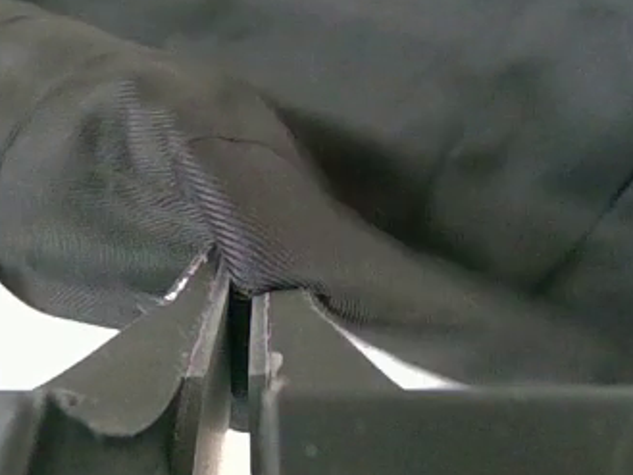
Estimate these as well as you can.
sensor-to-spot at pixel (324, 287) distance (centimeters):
13.3
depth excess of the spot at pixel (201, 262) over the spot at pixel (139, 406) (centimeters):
5.9
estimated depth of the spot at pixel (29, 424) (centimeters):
3.9
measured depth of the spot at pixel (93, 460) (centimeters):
4.7
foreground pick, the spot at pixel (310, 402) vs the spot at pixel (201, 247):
spot at pixel (310, 402)
